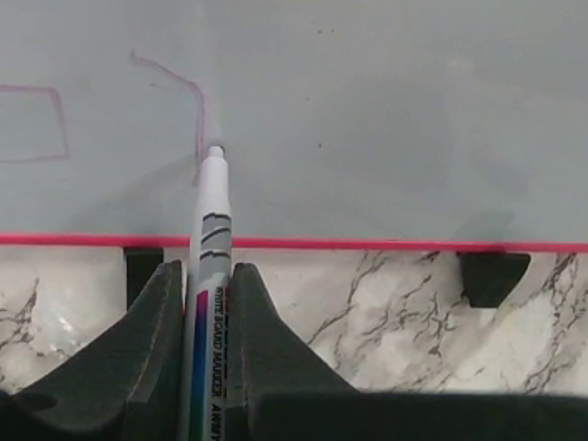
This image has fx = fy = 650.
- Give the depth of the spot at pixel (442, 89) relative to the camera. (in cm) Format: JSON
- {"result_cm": 19.2}
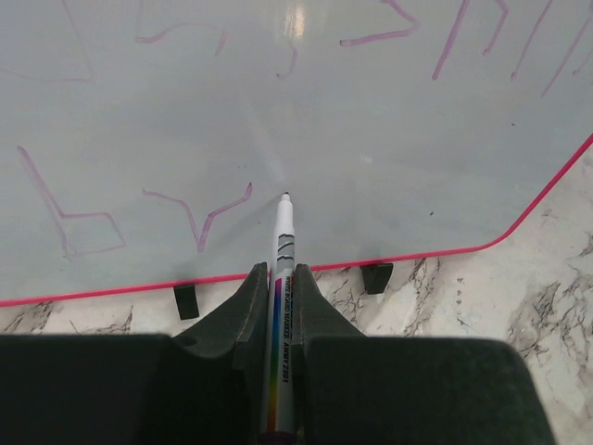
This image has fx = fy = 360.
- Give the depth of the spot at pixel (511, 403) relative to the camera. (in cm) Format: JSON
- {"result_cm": 3.2}
